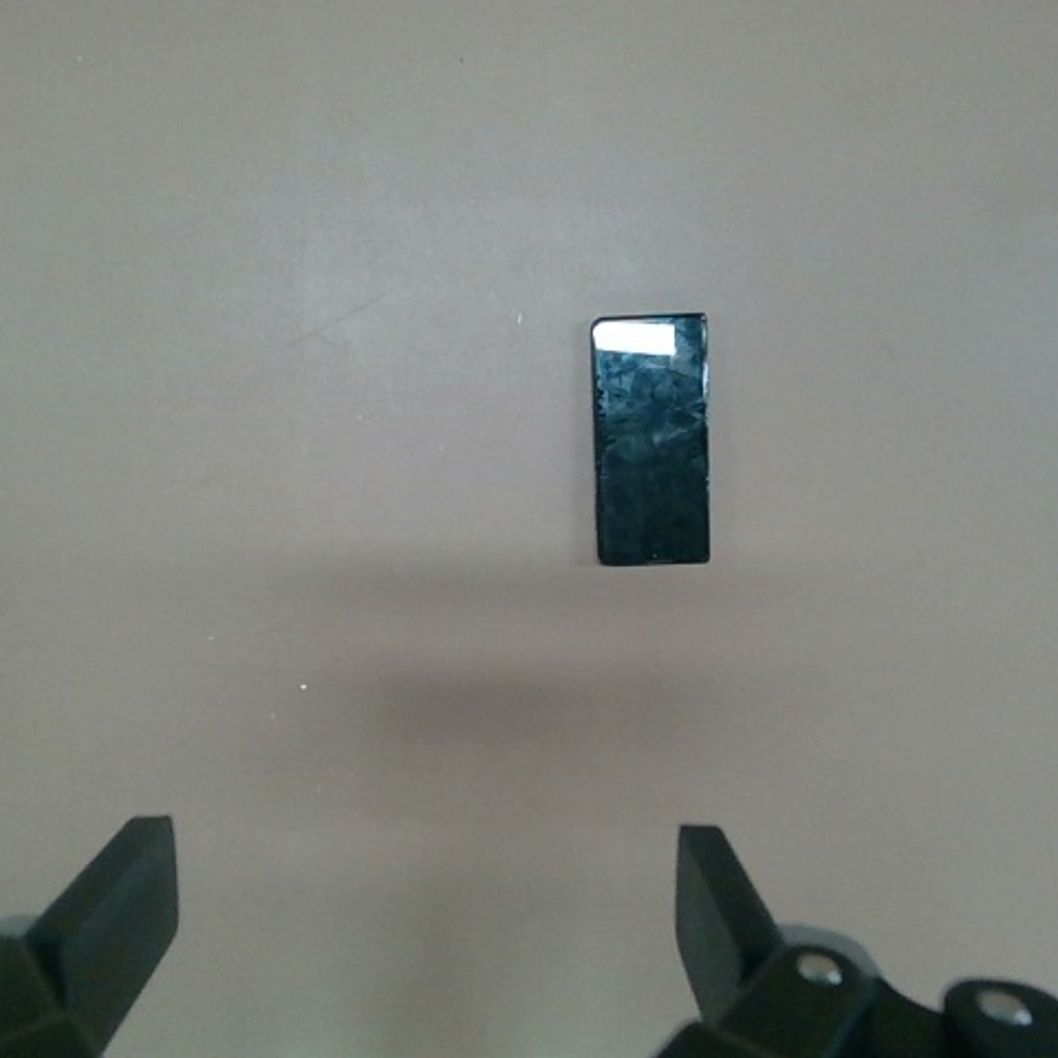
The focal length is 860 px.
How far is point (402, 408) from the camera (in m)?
0.541
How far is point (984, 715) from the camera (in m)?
0.568
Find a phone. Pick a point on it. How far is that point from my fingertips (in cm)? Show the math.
Where the fingertips would meet: at (434, 843), depth ~ 16.4 cm
Phone: at (649, 358), depth ~ 53.4 cm
Ahead = object depth - fingertip depth = 53.4 - 16.4 = 37.0 cm
Right of the fingertips ~ 11.0 cm
Down from the fingertips ~ -16.9 cm
Straight-line distance = sqrt(ahead**2 + right**2 + down**2) = sqrt(37.0**2 + 11.0**2 + (-16.9)**2) = 42.1 cm
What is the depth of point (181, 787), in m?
0.577
